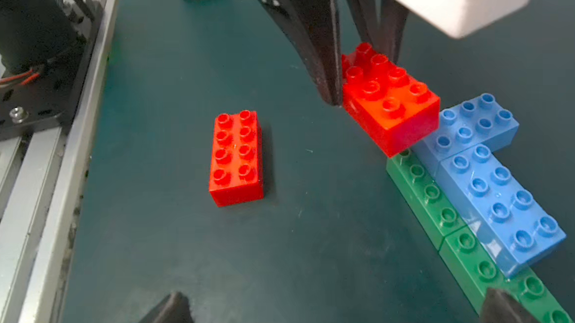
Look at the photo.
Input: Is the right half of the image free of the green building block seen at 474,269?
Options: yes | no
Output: no
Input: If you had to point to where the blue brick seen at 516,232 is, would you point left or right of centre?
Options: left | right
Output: right
